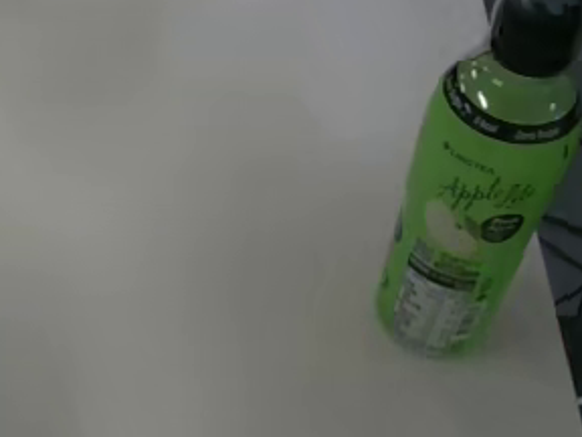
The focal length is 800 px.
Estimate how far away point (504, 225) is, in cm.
33.9
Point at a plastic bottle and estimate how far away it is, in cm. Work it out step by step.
Position in the image: (498, 142)
Edge pixels: (421, 133), (550, 197)
Size in pixels = √((550 - 421)² + (197 - 133)²) = 144 px
Physical size ≈ 6.0 cm
Depth = focal length · physical size / size in pixels = 800 · 6.0 / 144 = 33.3 cm
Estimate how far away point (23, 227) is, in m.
0.48
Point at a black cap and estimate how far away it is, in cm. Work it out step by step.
Position in the image: (530, 29)
Edge pixels: (498, 15), (578, 42)
Size in pixels = √((578 - 498)² + (42 - 15)²) = 84 px
Physical size ≈ 3.0 cm
Depth = focal length · physical size / size in pixels = 800 · 3.0 / 84 = 28.6 cm
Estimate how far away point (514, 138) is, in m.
0.30
